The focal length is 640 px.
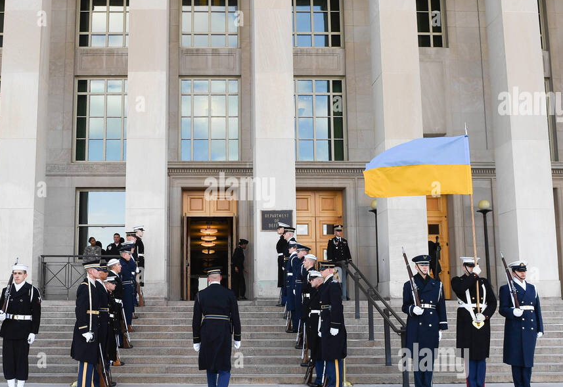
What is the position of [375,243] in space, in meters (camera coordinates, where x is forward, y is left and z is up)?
(22.00, -3.20, -1.72)

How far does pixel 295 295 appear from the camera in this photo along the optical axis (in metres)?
13.9

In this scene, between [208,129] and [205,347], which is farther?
[208,129]

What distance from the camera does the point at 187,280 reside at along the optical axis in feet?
71.2

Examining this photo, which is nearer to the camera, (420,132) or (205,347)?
(205,347)

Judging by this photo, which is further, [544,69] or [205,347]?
[544,69]

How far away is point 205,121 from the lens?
22.7 meters

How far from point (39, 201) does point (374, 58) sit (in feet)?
33.4

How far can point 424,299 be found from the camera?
35.9 ft

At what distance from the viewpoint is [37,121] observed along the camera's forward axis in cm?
1687

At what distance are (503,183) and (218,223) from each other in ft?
31.4

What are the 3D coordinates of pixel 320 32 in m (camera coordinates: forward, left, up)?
(23.70, -1.40, 5.88)

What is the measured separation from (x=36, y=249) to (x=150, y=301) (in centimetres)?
348

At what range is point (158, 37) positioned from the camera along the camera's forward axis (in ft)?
58.4

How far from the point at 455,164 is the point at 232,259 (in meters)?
8.95

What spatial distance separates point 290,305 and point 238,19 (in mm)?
12725

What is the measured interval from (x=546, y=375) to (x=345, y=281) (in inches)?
293

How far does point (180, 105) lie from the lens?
2270 cm

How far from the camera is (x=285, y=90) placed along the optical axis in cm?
1782

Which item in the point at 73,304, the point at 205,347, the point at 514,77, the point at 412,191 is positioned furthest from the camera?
the point at 514,77

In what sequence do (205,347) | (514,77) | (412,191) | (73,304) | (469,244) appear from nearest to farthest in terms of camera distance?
(205,347) → (412,191) → (73,304) → (514,77) → (469,244)

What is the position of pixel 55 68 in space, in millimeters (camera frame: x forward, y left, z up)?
(22310, 8021, 4431)

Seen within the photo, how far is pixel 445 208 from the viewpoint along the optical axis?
23008mm
